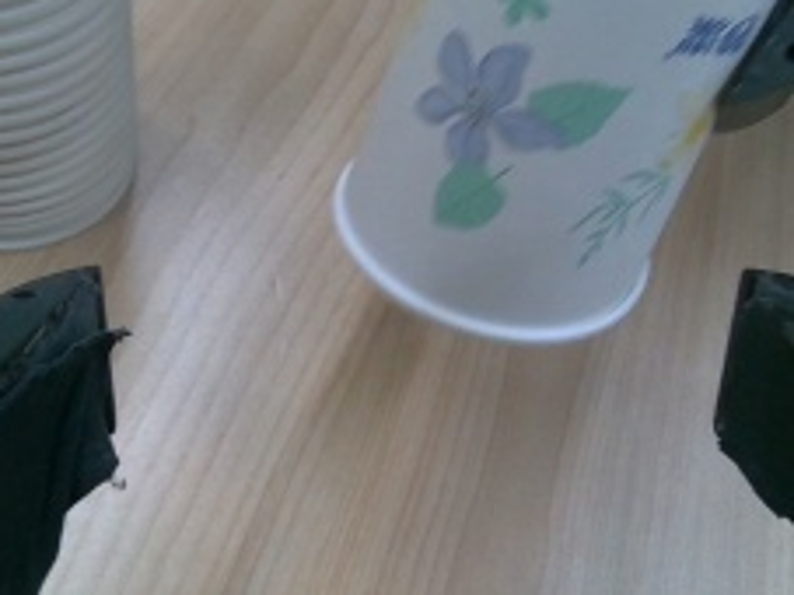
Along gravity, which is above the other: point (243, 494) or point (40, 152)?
Point (40, 152).

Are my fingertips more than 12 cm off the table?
No.

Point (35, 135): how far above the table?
4.2 cm.

